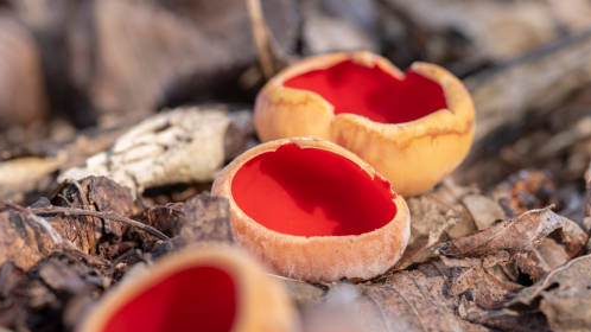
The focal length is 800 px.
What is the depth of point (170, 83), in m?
0.205
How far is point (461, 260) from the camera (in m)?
0.131
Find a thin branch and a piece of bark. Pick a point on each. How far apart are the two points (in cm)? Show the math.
Thin branch: pixel (103, 217), depth ≈ 12.0 cm
Piece of bark: pixel (170, 148), depth ≈ 15.3 cm
Difference in the image plane ≈ 1.5 cm
Depth difference = 15.3 − 12.0 = 3.3 cm
Straight-line distance = √(difference in the image plane² + depth difference²) = √(1.5² + 3.3²) = 3.6 cm
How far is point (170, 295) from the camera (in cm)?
9.7
